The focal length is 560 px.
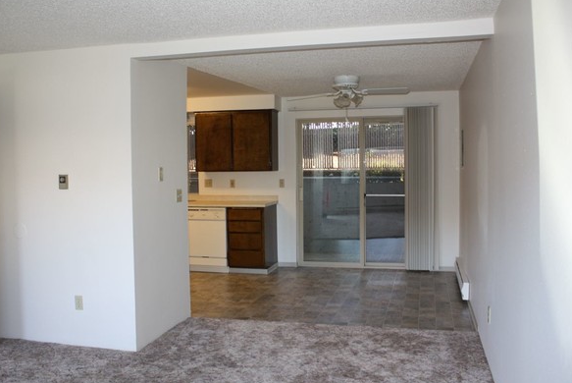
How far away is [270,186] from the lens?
24.9ft

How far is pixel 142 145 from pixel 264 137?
322 cm

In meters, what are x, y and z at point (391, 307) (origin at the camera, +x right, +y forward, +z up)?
(0.99, 5.30, -1.09)

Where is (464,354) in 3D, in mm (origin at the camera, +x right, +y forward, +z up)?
(1241, 3959, -1128)

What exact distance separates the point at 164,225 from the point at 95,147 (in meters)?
0.81

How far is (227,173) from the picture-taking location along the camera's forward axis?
7.68m

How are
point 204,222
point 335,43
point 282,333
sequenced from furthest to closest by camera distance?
point 204,222 → point 282,333 → point 335,43

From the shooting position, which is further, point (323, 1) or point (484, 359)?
point (484, 359)

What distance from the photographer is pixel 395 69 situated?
503cm

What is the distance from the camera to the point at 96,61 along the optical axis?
404 centimetres

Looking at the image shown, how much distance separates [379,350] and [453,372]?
601 millimetres

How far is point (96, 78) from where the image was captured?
4042 millimetres

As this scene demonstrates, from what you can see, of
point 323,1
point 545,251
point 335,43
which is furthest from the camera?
point 335,43

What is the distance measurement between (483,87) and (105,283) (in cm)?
304

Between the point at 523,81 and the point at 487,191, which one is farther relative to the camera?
the point at 487,191

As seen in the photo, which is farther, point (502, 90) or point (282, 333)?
point (282, 333)

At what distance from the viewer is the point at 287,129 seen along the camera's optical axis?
7488mm

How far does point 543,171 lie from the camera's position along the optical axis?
6.78 feet

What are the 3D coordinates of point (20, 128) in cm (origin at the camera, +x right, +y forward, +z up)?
(-202, 425, 48)

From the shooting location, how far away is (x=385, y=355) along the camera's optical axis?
395 cm

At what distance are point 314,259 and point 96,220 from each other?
3.94m

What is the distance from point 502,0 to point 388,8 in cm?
58

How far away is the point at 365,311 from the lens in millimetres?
5171
